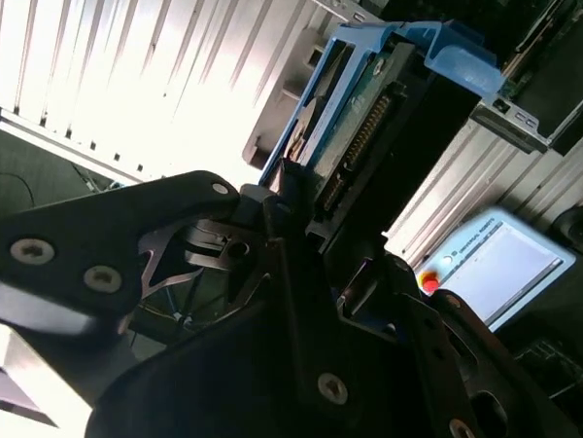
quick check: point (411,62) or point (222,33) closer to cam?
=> point (411,62)
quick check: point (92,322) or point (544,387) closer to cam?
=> point (92,322)
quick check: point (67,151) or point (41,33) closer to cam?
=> point (41,33)
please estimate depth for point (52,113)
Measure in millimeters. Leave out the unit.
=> 601
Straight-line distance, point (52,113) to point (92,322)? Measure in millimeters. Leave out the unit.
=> 659
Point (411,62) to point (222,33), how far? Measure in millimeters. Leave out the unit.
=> 498
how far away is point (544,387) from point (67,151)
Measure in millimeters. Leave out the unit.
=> 2348
